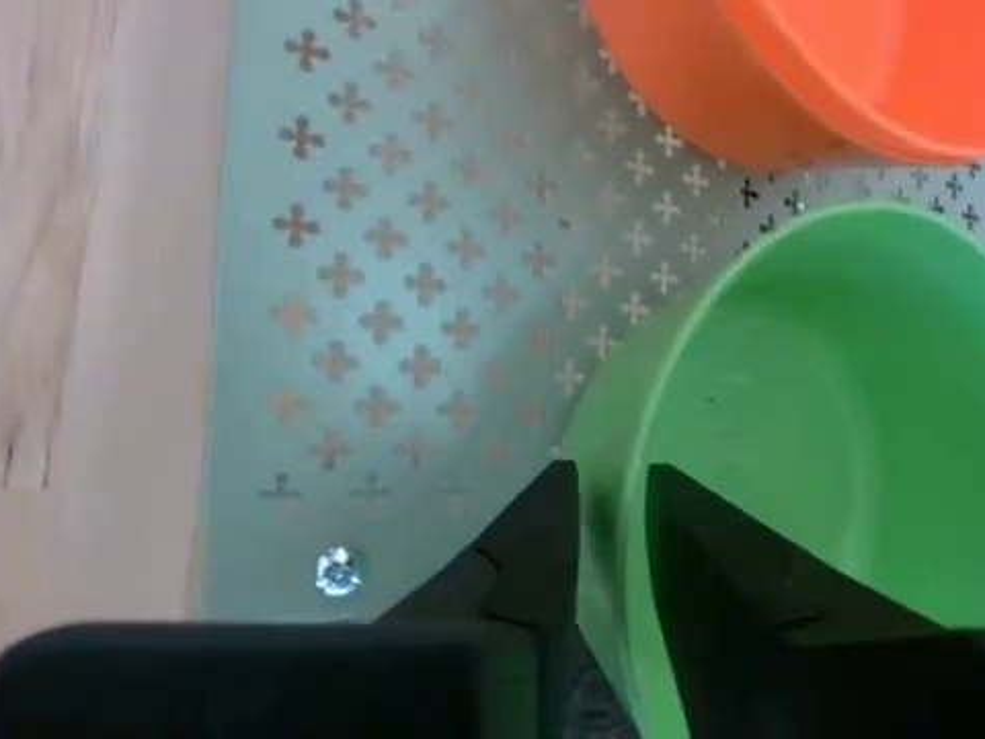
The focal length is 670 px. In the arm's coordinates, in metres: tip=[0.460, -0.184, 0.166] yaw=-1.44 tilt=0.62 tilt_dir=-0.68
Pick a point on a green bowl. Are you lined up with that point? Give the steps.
Green bowl: at (844, 386)
Spot straight below the gripper: (533, 474)
Offset right in the picture ≈ 0.070 m
Offset up in the picture ≈ 0.019 m
Picture right, in the arm's axes = (cos(yaw), sin(yaw)) = (cos(-1.44), sin(-1.44)) = (0.130, -0.991)
Picture up, in the arm's axes = (-sin(yaw), cos(yaw)) = (0.991, 0.130)
Move = offset right × picture right + offset up × picture up = 0.070 × (0.130, -0.991) + 0.019 × (0.991, 0.130) = (0.028, -0.067) m
Goal = tip + move = (0.460, -0.184) + (0.028, -0.067) = (0.488, -0.251) m
Distance to move = √(0.028² + (-0.067)²) = 0.073 m
Lined up (within 0.02 m)? 0.073 ≥ 0.02, so no
